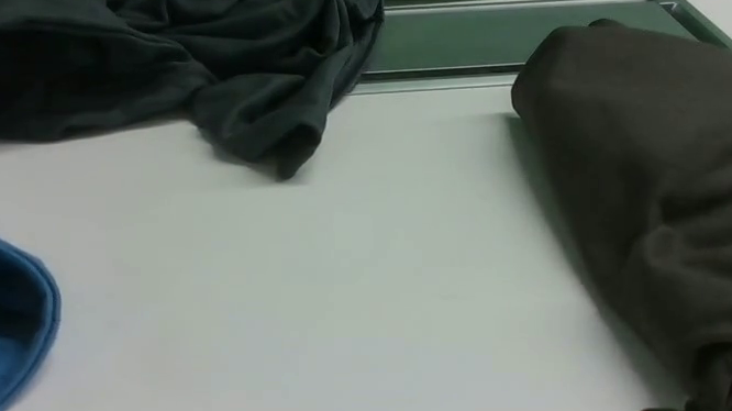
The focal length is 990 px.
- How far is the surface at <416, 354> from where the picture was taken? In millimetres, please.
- I'd estimate 360 mm.
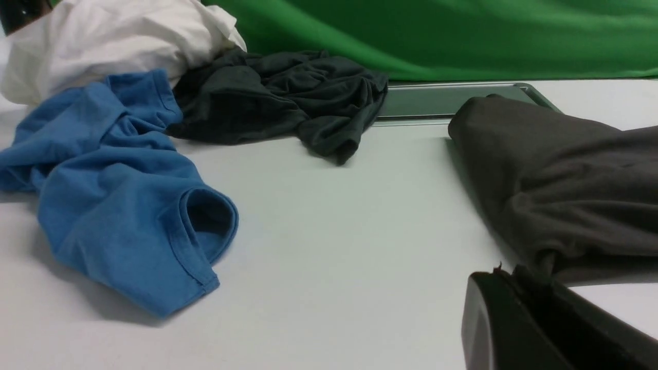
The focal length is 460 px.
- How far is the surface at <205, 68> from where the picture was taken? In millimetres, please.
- I'd estimate 504 mm.
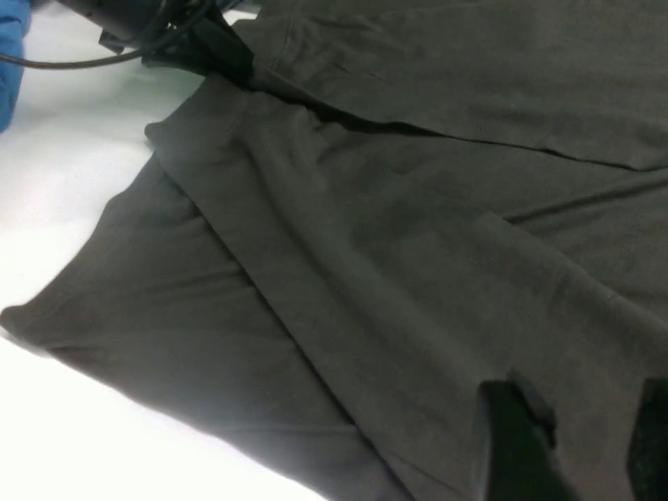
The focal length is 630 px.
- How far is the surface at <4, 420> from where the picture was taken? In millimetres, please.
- I'd estimate 444 mm.
